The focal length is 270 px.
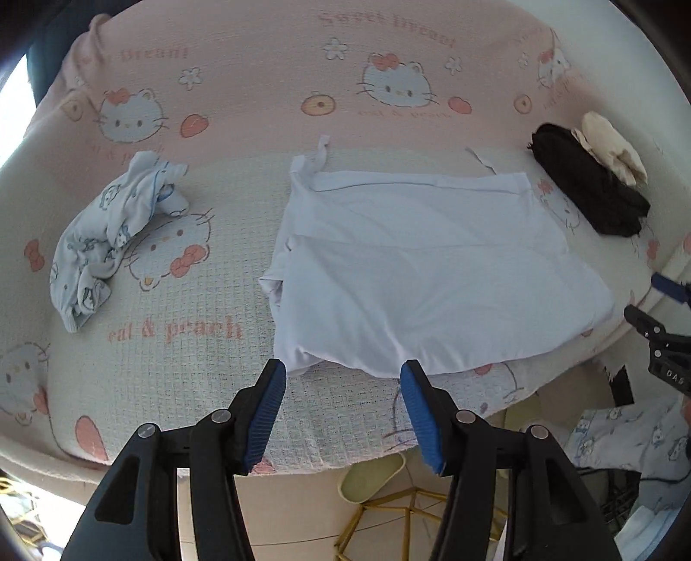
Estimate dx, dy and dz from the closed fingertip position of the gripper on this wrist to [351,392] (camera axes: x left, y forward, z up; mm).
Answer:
(-9, 82, -48)

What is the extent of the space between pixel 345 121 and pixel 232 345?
0.435m

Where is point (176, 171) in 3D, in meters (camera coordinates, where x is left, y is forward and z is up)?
(0.193, 0.247, 0.142)

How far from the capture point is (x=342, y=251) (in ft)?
0.784

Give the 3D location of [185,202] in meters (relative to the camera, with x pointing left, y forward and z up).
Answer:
(0.200, 0.289, 0.117)

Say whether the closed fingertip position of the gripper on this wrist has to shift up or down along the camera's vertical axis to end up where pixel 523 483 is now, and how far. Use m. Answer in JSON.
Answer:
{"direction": "down", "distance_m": 0.019}

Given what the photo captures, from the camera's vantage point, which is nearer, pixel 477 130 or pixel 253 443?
pixel 253 443

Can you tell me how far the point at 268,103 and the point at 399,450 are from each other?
1.978 ft

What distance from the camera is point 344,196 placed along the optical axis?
30.6cm

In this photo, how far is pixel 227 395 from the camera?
8.04 inches

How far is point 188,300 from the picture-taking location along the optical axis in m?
0.244

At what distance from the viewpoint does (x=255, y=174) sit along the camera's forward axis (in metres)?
0.345

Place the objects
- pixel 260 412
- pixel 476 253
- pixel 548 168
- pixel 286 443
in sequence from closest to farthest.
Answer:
pixel 260 412 → pixel 286 443 → pixel 476 253 → pixel 548 168

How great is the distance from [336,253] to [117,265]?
27.8 centimetres

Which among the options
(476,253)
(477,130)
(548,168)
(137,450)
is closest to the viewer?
(137,450)

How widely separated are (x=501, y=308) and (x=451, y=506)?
0.227m

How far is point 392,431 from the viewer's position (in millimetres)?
198

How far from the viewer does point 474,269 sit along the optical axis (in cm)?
25.5

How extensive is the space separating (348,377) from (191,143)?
49.8 cm

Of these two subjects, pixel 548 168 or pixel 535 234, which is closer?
pixel 535 234

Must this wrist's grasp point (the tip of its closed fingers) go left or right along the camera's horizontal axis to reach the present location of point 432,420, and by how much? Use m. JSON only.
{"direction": "right", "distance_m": 0.030}

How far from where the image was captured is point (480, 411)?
207mm

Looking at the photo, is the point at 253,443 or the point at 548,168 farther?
the point at 548,168

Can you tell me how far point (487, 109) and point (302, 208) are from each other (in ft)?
2.067

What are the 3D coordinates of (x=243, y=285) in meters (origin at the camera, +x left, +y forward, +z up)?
(0.098, 0.256, 0.008)

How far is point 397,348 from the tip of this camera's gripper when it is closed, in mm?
81

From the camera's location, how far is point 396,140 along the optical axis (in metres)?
0.402
